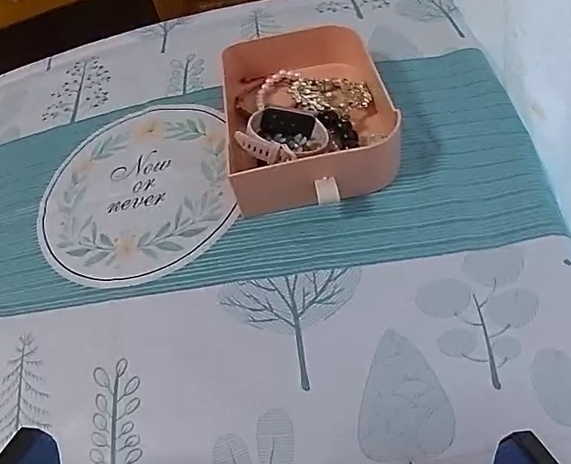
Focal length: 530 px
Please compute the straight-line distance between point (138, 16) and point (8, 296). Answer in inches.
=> Roughly 34 in
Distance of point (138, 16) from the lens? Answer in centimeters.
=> Roughly 109 cm
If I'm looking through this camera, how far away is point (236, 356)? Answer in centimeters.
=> Roughly 36 cm
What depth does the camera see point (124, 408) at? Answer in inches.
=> Roughly 14 in
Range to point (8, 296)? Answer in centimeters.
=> Roughly 42 cm
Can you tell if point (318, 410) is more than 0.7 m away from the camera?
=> No
